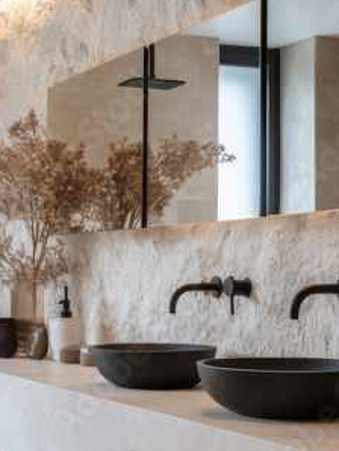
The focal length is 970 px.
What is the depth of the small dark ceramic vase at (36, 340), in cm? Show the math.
Endpoints: (36, 325), (36, 359)
Physical span ≈ 14.9 cm
Span in the image = 359 - 325 = 34 px
Distance = focal length · physical span / span in the image = 970 · 14.9 / 34 = 425.1 cm
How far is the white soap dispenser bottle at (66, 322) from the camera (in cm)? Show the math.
Endpoints: (67, 286), (57, 360)
Physical span ≈ 32.0 cm
Span in the image = √((67 - 57)² + (360 - 286)²) = 75 px
Distance = focal length · physical span / span in the image = 970 · 32.0 / 75 = 413.9 cm
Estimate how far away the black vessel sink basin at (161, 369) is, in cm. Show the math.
Endpoints: (92, 356), (215, 356)
Physical span ≈ 37.5 cm
Span in the image = 215 - 92 = 123 px
Distance = focal length · physical span / span in the image = 970 · 37.5 / 123 = 295.7 cm
